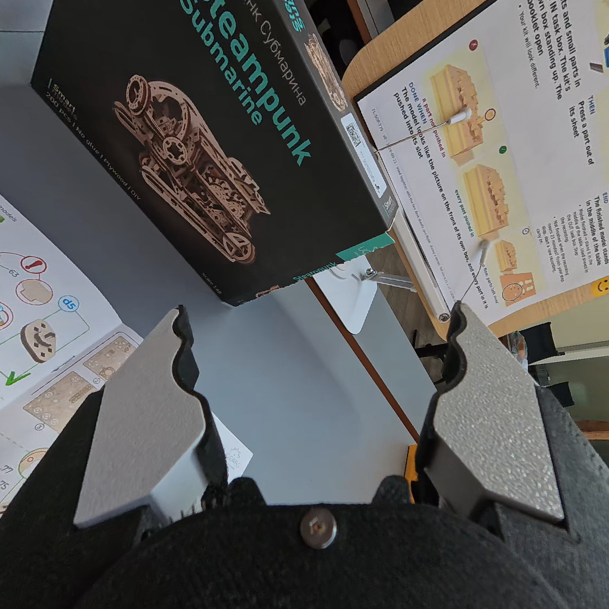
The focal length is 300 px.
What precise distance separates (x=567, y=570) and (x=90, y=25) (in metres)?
0.28

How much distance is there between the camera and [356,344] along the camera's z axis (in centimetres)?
44.2

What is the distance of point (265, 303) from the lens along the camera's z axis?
0.32m

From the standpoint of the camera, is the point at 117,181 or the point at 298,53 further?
the point at 117,181

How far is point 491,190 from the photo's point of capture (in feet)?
0.95

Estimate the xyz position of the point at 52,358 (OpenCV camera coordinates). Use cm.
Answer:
(-14.3, 3.2, 17.7)

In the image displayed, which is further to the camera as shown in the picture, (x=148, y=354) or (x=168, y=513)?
(x=148, y=354)

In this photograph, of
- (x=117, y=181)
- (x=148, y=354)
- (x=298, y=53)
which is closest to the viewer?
(x=148, y=354)

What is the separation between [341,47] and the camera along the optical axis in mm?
1087

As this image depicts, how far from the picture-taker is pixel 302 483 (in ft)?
0.95

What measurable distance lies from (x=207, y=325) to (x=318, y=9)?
1.81m

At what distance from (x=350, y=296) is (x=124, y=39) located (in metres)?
0.35

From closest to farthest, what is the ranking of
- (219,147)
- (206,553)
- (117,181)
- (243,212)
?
(206,553) < (219,147) < (243,212) < (117,181)

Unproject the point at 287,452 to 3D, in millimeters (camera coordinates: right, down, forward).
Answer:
(-16, 149, 288)

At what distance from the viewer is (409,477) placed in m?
0.44

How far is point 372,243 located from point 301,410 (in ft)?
0.69

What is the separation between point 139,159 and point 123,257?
68mm

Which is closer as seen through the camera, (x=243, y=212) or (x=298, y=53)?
(x=298, y=53)

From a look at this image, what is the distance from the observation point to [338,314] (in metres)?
0.42

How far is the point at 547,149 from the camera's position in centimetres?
26.8

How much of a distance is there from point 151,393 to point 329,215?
0.14m

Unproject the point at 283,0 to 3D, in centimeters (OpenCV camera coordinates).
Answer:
(-0.8, -13.4, 14.1)

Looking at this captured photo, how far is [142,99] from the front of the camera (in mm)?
188
